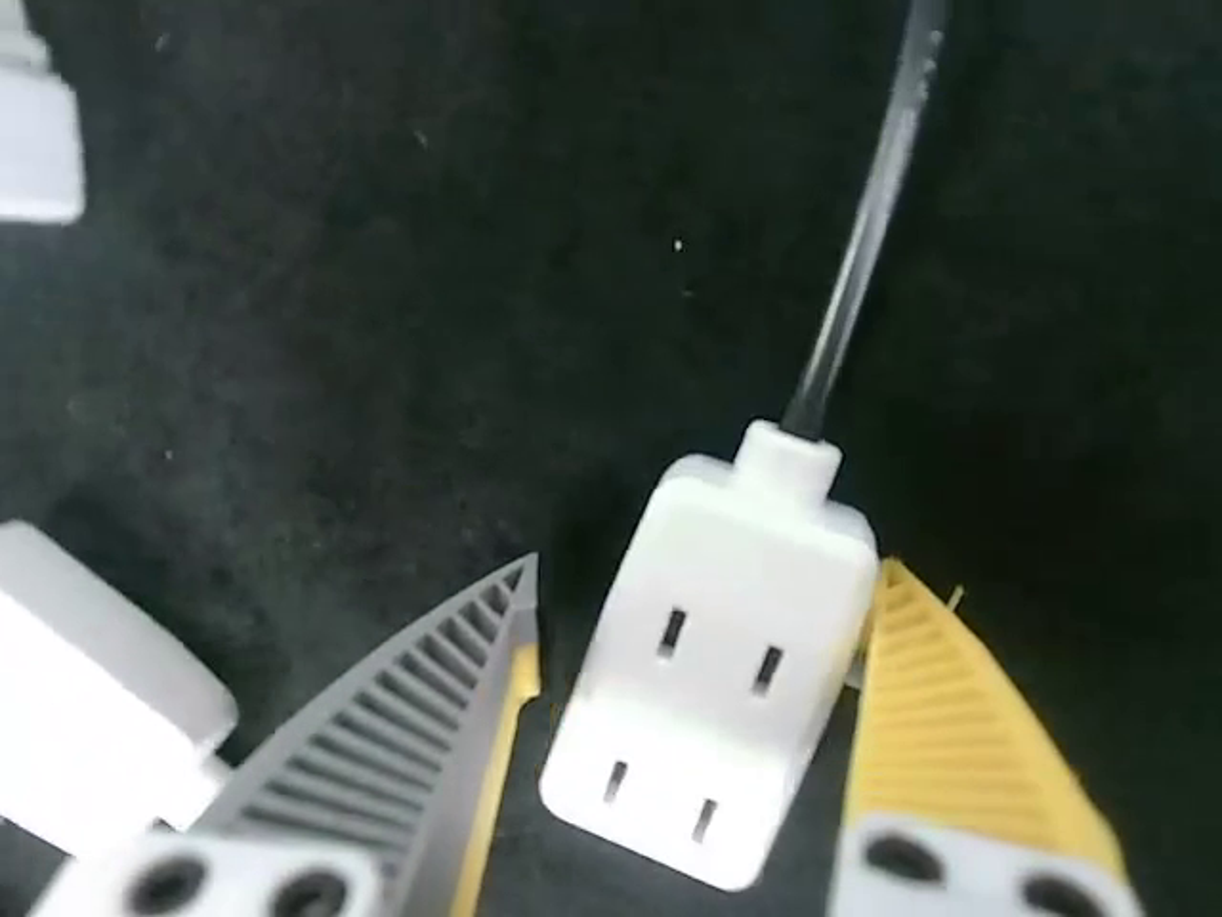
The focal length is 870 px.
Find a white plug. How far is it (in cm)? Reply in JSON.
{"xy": [718, 658], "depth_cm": 10.2}
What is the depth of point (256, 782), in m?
0.084
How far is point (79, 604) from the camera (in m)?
0.131
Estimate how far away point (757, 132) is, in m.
0.114
